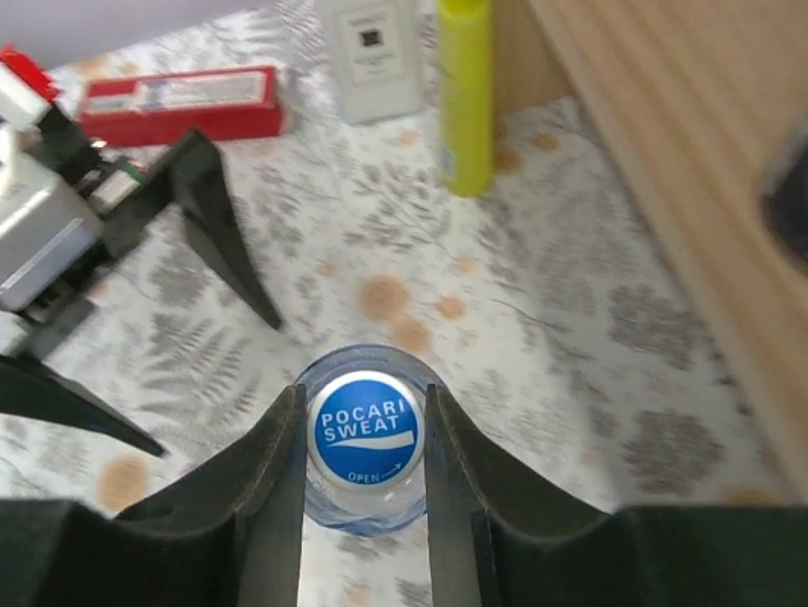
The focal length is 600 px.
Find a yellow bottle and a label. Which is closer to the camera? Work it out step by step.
Yellow bottle: at (463, 12), depth: about 34.7 cm
Label: at (369, 29), depth: about 45.1 cm
Compare the depths: 34.7 < 45.1
Answer: yellow bottle
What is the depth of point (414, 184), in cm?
50.8
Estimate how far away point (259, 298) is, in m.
0.32
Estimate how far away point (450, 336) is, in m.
0.45
